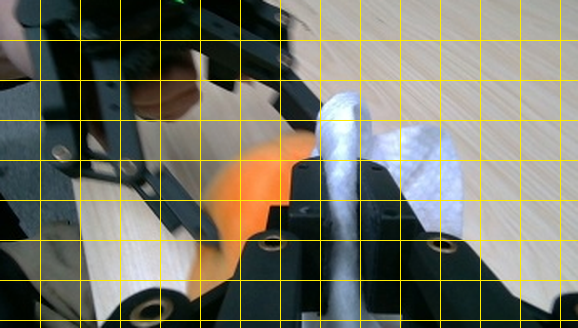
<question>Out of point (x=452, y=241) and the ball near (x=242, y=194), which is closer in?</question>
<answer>point (x=452, y=241)</answer>
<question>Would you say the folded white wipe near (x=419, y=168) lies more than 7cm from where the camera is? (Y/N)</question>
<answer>Y</answer>
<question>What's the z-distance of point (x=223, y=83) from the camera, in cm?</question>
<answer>20.0</answer>
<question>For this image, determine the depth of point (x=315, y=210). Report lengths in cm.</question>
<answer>7.5</answer>
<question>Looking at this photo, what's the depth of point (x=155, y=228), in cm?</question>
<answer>24.7</answer>
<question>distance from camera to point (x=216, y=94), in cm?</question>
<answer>33.4</answer>
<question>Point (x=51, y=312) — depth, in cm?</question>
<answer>29.1</answer>
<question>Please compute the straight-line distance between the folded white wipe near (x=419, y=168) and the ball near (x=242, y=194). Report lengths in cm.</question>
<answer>6.5</answer>
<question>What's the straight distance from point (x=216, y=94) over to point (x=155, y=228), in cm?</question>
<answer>14.2</answer>
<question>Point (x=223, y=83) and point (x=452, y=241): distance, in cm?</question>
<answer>16.1</answer>
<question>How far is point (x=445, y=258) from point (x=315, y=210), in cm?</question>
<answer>2.7</answer>
